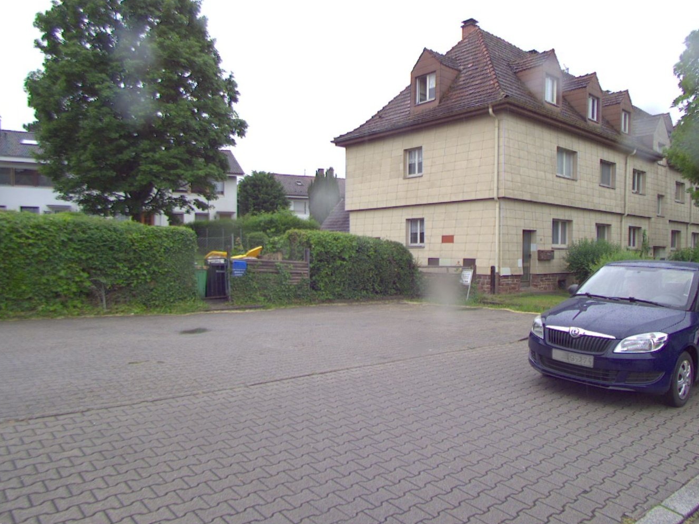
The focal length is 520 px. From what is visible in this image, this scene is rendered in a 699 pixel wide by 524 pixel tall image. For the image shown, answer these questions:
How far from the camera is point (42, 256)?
1112cm

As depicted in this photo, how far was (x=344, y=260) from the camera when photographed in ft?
53.3

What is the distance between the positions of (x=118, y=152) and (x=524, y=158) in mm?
21008

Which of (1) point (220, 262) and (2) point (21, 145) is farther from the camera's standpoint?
(2) point (21, 145)

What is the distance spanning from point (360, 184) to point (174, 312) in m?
12.0

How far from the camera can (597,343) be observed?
5174mm

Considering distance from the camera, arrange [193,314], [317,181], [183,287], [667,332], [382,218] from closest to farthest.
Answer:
[667,332] < [193,314] < [183,287] < [382,218] < [317,181]

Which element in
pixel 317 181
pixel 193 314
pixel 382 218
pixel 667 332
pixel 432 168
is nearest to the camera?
pixel 667 332

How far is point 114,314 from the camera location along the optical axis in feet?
38.0

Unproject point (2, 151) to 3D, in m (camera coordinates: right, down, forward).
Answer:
(-24.37, -7.50, 38.03)

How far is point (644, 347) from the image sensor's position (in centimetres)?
512

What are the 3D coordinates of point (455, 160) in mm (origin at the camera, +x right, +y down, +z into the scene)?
(3810, -3489, 18541)

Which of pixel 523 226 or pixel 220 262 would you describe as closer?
pixel 220 262

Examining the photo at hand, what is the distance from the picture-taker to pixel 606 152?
857 inches

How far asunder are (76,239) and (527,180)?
544 inches

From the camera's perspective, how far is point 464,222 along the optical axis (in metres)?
18.5

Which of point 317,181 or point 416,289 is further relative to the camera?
point 317,181

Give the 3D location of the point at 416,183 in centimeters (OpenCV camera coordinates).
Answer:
(258, -291, 1999)

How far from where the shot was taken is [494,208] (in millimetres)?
17514

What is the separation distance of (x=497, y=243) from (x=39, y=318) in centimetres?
1311

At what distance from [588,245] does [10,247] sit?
17.0 m

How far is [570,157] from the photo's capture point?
20.3 m

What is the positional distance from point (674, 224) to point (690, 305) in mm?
26456
